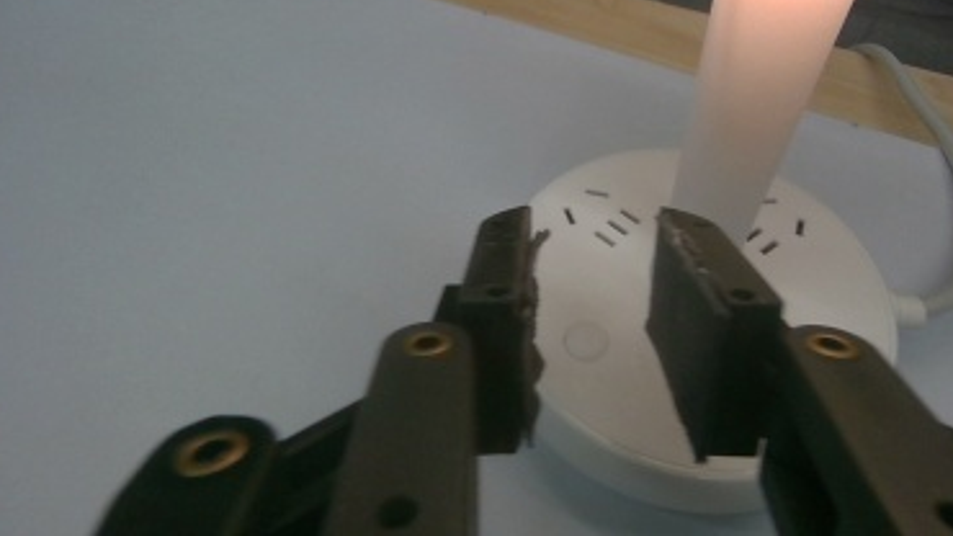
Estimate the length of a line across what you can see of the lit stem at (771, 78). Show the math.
True size ~ 2.2 cm
Edge pixels: (703, 48), (809, 95)
Apparent size = sqrt((809 - 703)**2 + (95 - 48)**2) = 116 px
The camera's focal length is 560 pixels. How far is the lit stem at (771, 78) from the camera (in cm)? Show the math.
Distance = focal length * true size / apparent size = 560 * 2.2 / 116 = 10.6 cm
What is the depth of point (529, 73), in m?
0.282
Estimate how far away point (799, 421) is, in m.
0.064
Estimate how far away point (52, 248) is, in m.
0.212
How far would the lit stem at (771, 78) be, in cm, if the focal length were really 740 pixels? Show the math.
Distance = focal length * true size / apparent size = 740 * 2.2 / 116 = 14.0 cm
